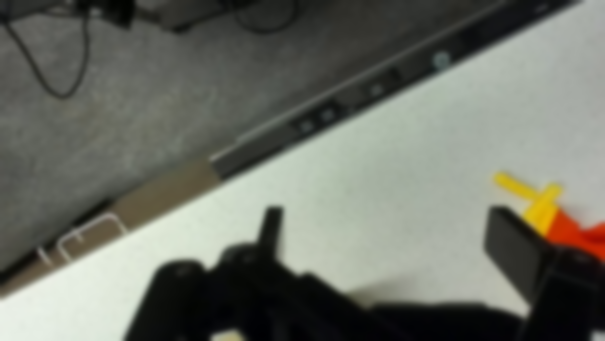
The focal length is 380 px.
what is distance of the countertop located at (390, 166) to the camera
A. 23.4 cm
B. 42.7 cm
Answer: B
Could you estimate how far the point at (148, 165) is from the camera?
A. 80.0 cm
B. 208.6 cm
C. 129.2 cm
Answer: C
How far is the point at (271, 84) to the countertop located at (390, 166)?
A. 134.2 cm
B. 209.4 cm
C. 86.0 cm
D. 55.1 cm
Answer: C
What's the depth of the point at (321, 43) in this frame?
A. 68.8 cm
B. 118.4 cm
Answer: B
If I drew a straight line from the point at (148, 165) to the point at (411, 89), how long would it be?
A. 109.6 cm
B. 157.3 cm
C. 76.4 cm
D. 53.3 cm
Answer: A
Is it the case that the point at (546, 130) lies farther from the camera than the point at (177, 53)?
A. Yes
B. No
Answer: B
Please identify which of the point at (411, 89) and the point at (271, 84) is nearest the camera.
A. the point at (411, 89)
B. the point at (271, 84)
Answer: A
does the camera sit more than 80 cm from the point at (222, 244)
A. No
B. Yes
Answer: A
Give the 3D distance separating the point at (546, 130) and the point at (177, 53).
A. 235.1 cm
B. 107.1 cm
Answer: B
